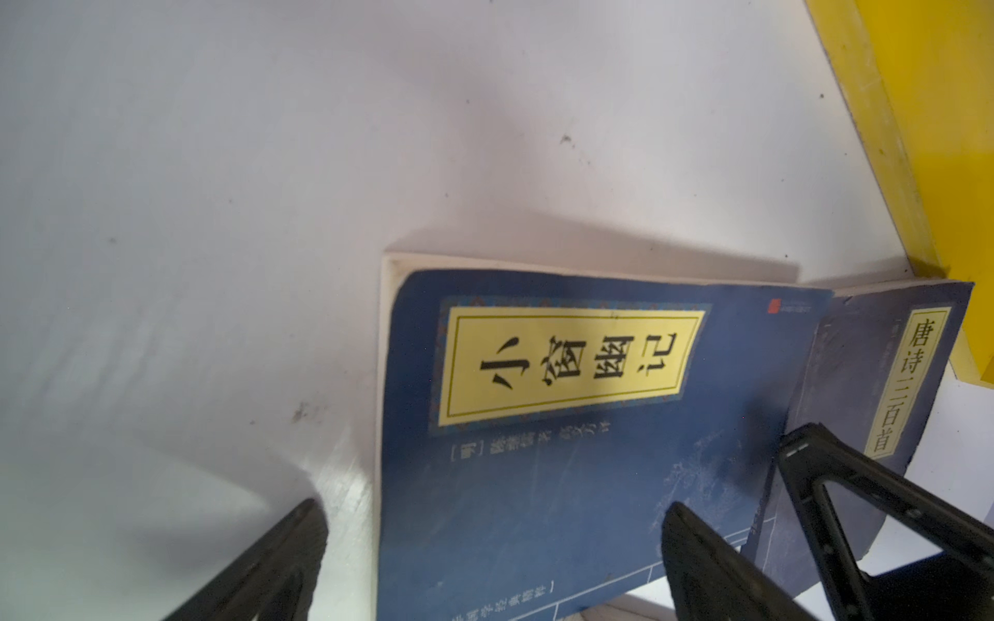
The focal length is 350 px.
Operator: Tool tip moves 0.01 meters along its heading. Still short of the navy book at x=581, y=399 afterwards?
Robot: Yes.
Operator: Estimate how far the navy book at x=581, y=399 sits to the left or right of the gripper tips. Report lengths in metres.
Robot: Right: 0.028 meters.
Operator: End effector frame, image vertical: up or down toward the navy book at x=581, y=399?
Robot: Up.
